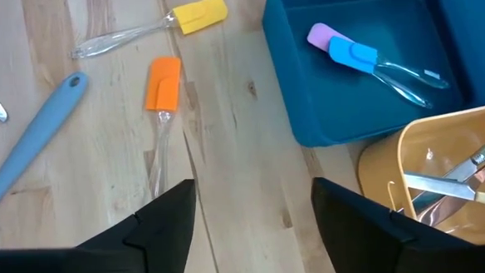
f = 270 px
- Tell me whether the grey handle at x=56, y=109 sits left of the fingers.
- Yes
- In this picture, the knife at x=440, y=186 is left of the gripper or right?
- To reach the knife at x=440, y=186, the hand has to go right.
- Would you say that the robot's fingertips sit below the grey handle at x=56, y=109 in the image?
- Yes.
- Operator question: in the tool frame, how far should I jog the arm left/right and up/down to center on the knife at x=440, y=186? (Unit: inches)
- To center the knife at x=440, y=186 on the tool axis, the gripper moves 8.0 inches to the right and 3.1 inches down.
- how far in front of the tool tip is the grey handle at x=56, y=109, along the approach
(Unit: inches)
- Projected onto the approach axis, the distance from the fingertips to the grey handle at x=56, y=109 comes to 6.0 inches.
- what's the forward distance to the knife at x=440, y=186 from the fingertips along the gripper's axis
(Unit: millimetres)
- The knife at x=440, y=186 lies ahead of the gripper tips, along the gripper axis, by 149 millimetres.
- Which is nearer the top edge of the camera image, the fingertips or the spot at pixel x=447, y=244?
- The fingertips are nearer the top of the camera image than the spot at pixel x=447, y=244.
